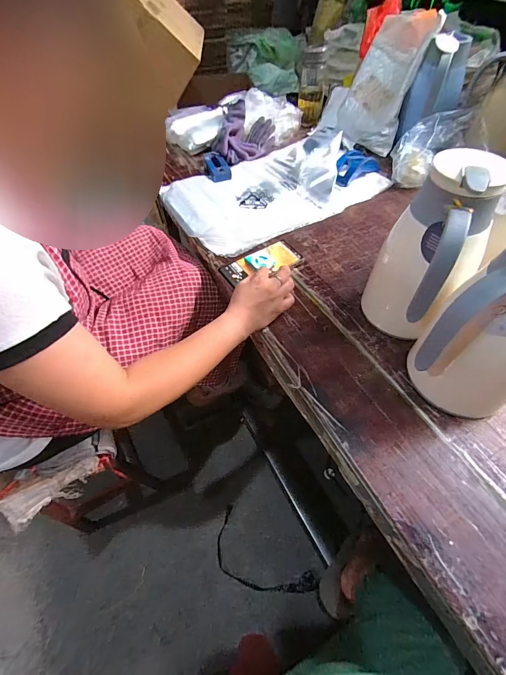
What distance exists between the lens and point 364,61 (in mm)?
972

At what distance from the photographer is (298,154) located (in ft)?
2.951

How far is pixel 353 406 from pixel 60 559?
0.960m

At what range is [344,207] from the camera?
78.5 cm

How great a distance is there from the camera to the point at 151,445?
1039mm

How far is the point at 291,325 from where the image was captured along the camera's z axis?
22.66 inches

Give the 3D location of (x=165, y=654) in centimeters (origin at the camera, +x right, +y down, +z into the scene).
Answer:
(-21.4, 77.8, 83.4)

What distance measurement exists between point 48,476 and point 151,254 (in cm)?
48.8

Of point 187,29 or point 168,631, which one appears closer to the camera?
point 168,631

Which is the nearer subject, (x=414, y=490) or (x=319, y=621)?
(x=414, y=490)

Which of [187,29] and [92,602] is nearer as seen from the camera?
[92,602]

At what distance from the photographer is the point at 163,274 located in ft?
2.185

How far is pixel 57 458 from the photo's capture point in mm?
641

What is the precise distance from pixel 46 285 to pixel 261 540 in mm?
973

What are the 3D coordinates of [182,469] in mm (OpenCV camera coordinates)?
(-222, 417, 1073)

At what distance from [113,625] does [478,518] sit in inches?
37.27

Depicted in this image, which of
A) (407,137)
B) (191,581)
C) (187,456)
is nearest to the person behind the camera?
(407,137)

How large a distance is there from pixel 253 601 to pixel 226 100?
4.631 feet

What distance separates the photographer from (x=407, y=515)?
399 millimetres

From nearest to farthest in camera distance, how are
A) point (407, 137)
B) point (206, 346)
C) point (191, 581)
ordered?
point (206, 346), point (407, 137), point (191, 581)

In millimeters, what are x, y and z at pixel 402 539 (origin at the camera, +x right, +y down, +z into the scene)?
(171, 230, 389)

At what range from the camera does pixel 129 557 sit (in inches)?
37.63

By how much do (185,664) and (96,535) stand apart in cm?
39.2
